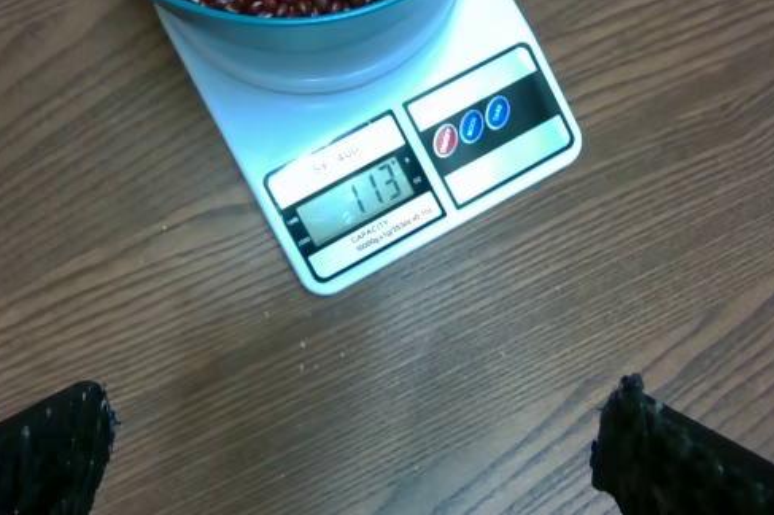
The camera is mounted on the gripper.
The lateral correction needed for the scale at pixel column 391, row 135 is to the right.
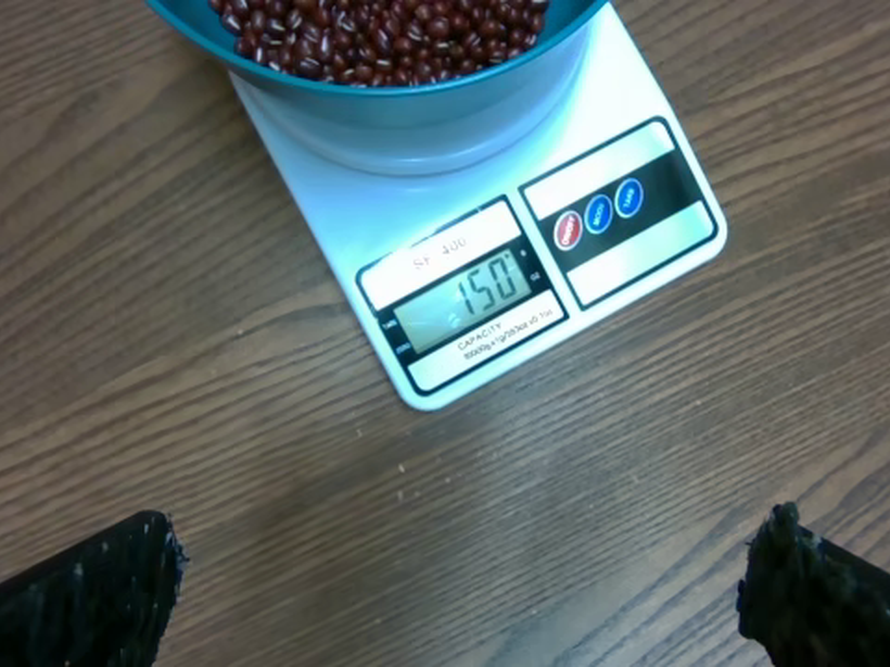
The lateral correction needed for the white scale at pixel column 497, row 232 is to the right.
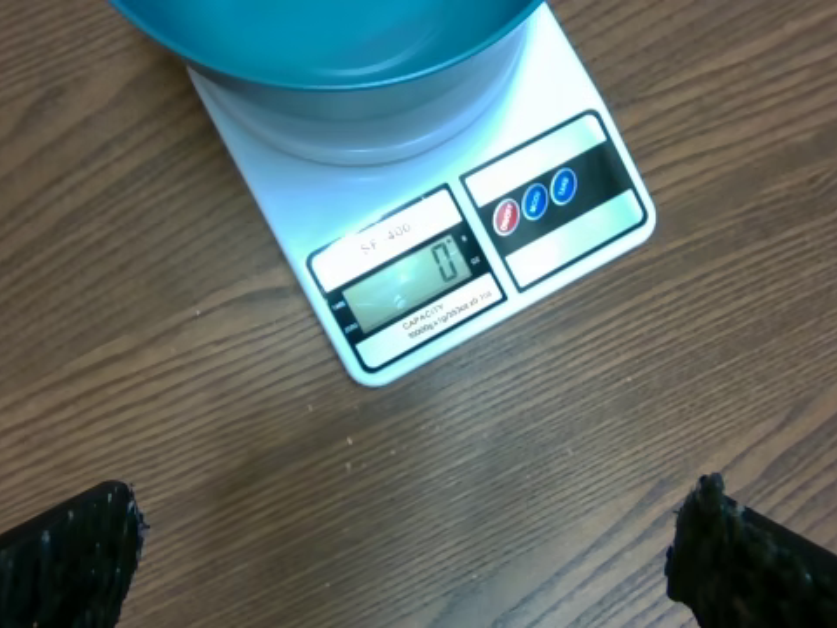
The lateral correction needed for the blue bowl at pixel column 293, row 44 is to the left.
